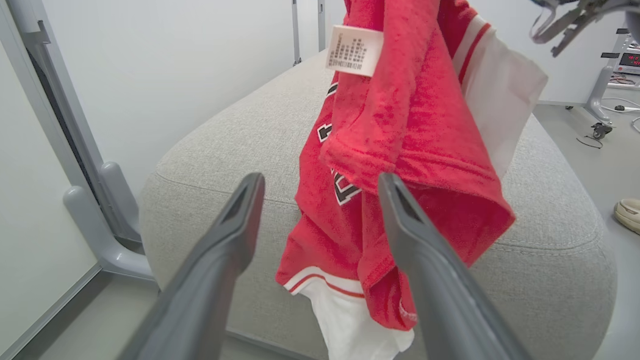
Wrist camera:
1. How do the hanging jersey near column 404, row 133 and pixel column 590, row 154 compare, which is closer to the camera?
The hanging jersey near column 404, row 133.
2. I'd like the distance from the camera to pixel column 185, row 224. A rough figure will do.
About 35 centimetres.
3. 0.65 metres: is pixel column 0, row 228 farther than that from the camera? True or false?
False.
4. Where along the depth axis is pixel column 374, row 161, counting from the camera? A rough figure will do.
About 14 centimetres.
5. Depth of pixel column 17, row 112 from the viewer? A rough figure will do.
About 42 centimetres.
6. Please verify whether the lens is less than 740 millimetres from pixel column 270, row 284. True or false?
True.
